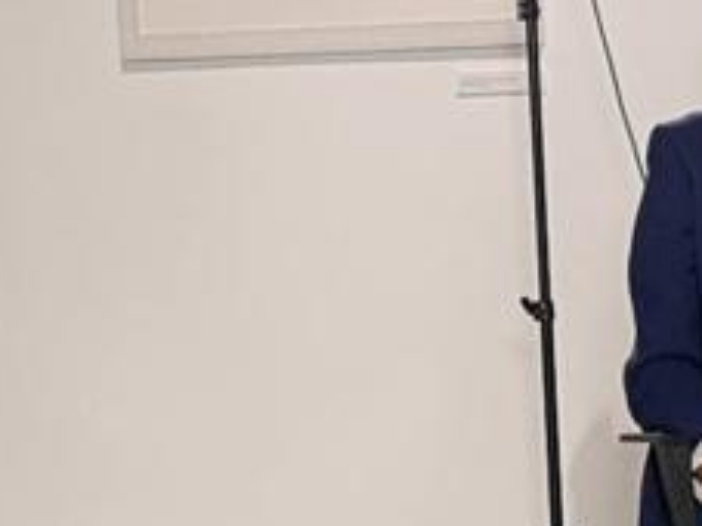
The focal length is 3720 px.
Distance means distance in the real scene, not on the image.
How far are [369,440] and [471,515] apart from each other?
0.94ft

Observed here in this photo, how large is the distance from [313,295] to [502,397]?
1.62 feet

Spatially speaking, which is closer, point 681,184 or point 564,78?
point 681,184

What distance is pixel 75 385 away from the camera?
794 cm

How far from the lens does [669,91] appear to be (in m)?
7.03

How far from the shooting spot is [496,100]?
23.8ft

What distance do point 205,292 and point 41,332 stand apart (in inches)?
17.5

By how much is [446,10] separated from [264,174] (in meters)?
0.57

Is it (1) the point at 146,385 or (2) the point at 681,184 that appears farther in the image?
(1) the point at 146,385

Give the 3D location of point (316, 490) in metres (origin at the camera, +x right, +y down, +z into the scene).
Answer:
(-0.07, 0.47, 7.62)

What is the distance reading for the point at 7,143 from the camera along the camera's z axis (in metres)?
7.96

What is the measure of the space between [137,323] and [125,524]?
0.44m

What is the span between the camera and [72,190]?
7888 mm

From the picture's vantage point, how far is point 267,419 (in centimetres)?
768

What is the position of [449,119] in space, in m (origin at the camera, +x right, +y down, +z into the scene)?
(0.19, -0.28, 7.32)

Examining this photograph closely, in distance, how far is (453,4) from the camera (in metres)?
7.28

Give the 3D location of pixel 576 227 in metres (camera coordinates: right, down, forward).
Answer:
(0.43, -0.07, 7.18)

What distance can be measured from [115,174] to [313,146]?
0.52 meters

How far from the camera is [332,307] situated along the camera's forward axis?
7.55 metres

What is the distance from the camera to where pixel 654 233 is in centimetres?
521
